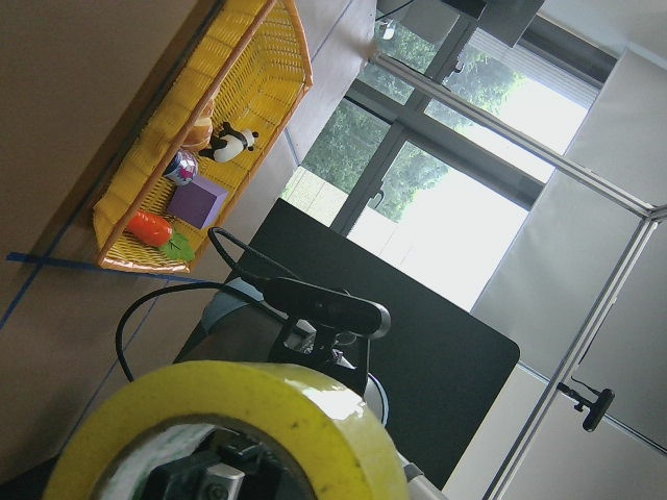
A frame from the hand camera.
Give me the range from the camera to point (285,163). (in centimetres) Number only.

126.3

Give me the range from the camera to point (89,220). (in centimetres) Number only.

60.0

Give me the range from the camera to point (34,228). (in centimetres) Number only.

51.7

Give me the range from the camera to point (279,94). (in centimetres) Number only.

82.9

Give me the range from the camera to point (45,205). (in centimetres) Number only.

51.2

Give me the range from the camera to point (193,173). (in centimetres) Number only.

65.8

